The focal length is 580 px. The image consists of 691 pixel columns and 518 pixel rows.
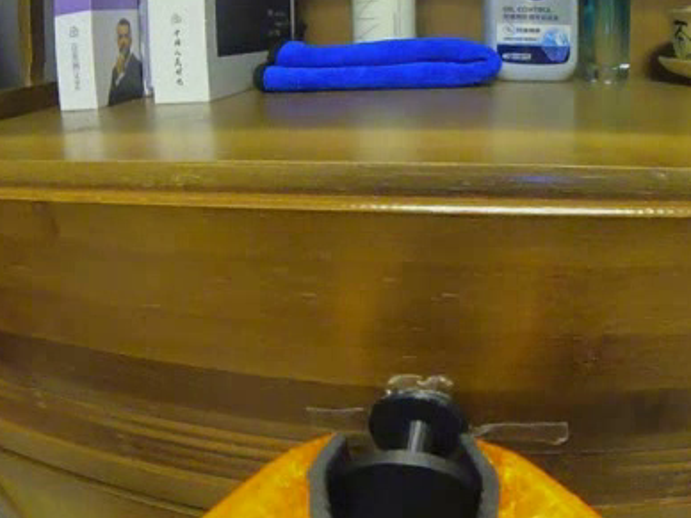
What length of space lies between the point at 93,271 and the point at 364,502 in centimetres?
10.7

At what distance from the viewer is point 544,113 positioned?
0.686ft

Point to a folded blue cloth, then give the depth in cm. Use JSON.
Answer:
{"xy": [383, 64], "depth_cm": 30.7}

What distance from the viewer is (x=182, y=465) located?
0.20m

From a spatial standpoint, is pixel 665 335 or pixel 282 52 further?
pixel 282 52

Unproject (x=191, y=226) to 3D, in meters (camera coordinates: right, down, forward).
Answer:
(-0.041, -0.009, 0.150)

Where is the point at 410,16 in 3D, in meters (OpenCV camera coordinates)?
(0.039, -0.179, 0.346)

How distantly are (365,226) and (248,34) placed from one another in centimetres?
25.4

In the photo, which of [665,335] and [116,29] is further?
[116,29]

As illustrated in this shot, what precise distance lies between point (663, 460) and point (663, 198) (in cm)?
9.4

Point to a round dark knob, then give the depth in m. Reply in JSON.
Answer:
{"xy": [406, 486], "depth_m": 0.120}

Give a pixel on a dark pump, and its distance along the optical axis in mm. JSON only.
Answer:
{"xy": [529, 2], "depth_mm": 309}

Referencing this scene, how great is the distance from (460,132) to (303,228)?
0.07 metres

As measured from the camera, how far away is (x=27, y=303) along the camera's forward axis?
18.0 centimetres

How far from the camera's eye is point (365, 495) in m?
0.12

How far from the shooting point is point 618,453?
5.91 inches

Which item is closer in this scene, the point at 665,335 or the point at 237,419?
the point at 665,335

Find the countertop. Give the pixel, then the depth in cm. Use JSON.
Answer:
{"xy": [476, 148], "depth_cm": 15.2}

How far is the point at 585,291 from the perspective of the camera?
0.13 meters

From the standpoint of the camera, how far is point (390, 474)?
121 millimetres

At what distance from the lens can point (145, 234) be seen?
155 millimetres
